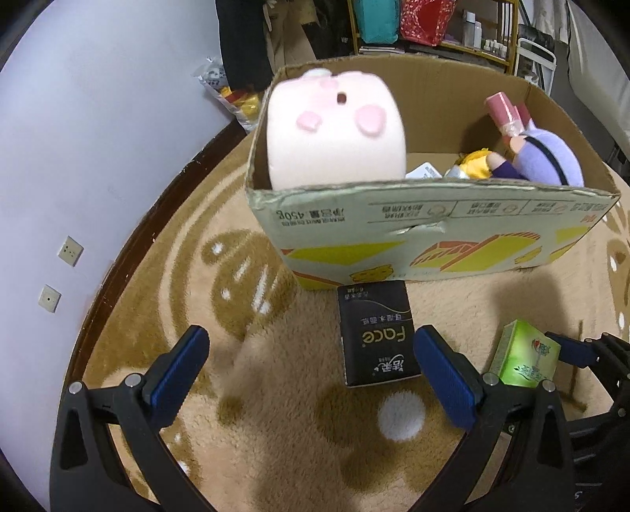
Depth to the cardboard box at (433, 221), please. Approx. 9.3 cm.
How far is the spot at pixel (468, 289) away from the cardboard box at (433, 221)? Approx. 10.3 cm.
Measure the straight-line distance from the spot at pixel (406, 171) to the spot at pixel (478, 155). Approx. 7.7 cm.
